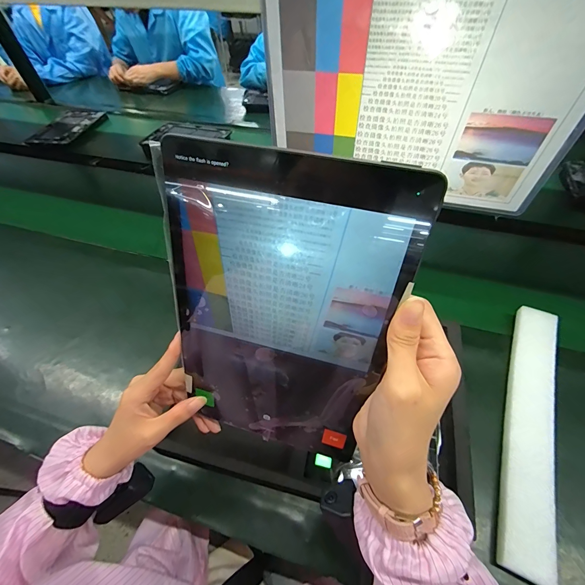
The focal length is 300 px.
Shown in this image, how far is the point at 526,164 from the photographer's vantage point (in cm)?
31.3

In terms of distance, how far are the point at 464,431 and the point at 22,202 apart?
1.184 m

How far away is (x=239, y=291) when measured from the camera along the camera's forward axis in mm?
218

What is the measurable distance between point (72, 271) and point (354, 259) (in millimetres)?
691

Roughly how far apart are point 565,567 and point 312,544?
0.978 feet

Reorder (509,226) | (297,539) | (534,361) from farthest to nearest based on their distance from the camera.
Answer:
(509,226) → (534,361) → (297,539)

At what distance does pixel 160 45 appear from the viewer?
1328mm

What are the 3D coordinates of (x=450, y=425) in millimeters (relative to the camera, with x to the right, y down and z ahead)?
(225, 190, 425)

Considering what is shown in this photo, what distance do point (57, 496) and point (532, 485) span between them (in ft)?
1.748

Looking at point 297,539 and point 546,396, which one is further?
point 546,396

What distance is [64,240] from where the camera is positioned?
2.344 feet

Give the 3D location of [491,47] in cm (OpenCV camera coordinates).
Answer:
(16.9, -20.8, 25.4)

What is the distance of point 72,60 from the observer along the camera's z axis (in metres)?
1.369

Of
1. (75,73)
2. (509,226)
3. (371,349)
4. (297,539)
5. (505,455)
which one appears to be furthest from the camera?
(75,73)

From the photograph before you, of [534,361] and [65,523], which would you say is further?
[534,361]

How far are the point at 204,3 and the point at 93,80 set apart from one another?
1.622 metres

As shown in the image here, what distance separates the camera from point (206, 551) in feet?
1.551

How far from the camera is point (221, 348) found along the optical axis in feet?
1.622

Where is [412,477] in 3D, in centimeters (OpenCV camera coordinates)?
(7.7, 11.8, 19.0)

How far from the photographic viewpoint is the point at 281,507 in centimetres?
39.7

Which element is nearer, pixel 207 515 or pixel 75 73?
pixel 207 515

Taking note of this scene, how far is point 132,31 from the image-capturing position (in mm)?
1354

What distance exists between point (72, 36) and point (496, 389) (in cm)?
208.8
